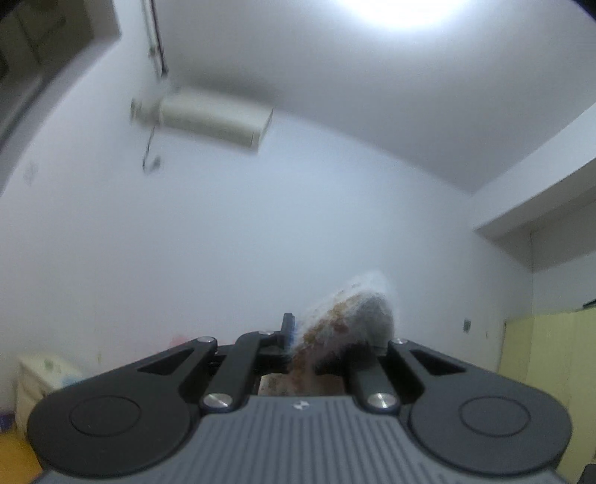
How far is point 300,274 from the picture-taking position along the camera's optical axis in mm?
1614

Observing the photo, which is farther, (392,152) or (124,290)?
(392,152)

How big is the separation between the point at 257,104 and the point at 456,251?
1.81 meters

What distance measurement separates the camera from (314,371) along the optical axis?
3.66 inches

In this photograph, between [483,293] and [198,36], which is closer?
[198,36]

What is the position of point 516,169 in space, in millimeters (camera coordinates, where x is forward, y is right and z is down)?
(1596, 1667, -646)

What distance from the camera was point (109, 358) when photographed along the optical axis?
48.96 inches

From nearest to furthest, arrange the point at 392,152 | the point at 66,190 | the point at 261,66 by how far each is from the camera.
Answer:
the point at 66,190
the point at 261,66
the point at 392,152

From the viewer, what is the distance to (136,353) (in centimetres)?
130.1

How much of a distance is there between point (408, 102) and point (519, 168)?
103.4cm

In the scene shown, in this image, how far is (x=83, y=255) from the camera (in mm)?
1311

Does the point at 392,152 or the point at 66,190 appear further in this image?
the point at 392,152

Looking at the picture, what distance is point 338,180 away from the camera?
73.11 inches

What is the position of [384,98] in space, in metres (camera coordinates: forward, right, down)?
(1.546, 0.545, -1.007)

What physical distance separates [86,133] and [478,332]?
301.7 cm

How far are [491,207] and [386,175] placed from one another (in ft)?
2.98

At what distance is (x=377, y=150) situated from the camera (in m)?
2.00

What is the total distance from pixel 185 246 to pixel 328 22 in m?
1.57

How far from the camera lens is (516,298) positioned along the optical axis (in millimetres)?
1837

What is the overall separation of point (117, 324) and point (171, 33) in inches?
76.94

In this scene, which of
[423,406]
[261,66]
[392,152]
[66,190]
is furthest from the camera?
[392,152]

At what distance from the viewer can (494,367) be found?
1.63 metres

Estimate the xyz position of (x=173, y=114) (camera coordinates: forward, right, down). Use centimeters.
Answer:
(168.7, -93.6, -101.6)
